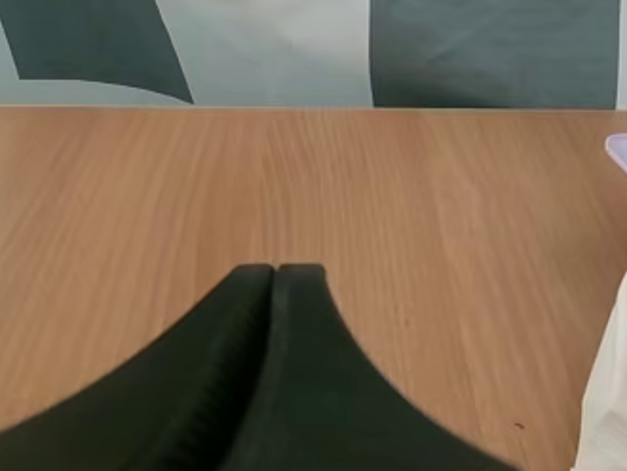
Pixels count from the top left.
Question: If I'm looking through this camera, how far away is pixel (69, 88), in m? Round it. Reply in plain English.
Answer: Around 0.51 meters.

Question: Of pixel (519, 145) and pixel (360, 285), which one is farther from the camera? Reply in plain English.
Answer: Pixel (519, 145) is further.

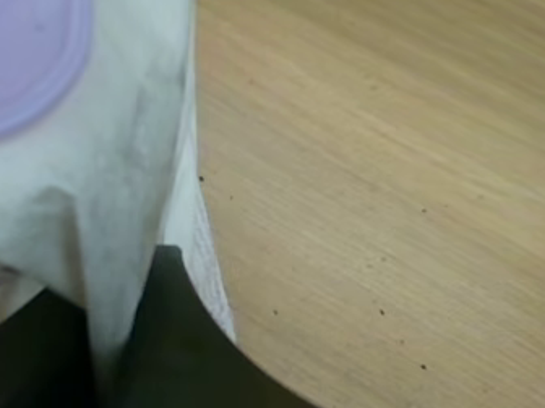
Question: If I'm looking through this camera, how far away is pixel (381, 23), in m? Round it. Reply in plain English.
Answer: Around 0.22 meters.

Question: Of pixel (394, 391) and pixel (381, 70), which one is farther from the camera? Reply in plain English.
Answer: Pixel (381, 70) is further.

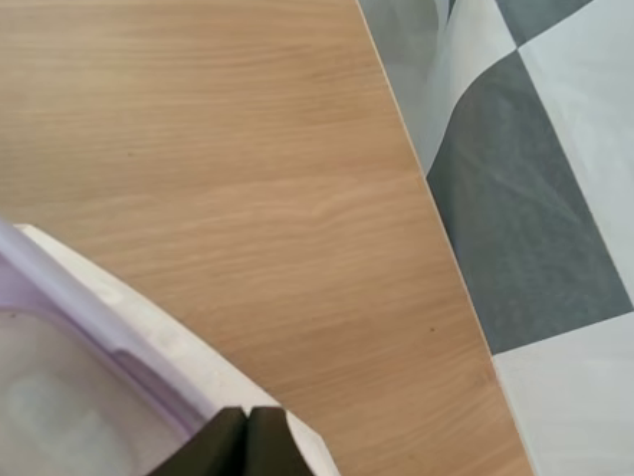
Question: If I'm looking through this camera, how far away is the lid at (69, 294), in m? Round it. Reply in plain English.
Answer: Around 0.15 meters.

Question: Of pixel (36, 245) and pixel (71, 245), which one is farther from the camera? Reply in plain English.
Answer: Pixel (71, 245) is further.

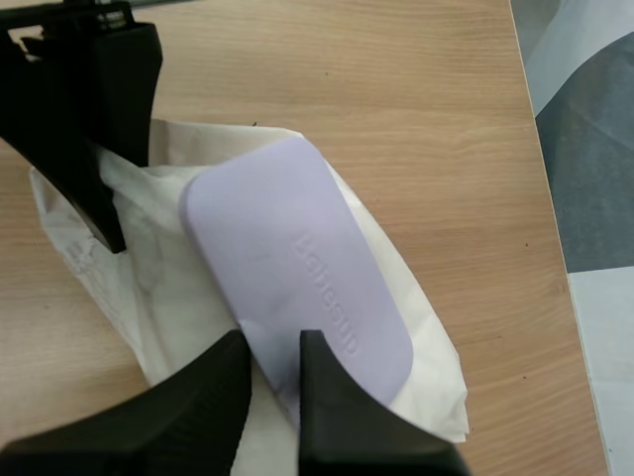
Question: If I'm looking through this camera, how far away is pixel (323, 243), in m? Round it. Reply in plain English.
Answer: Around 0.14 meters.

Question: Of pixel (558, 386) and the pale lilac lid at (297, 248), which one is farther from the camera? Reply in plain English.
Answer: Pixel (558, 386) is further.

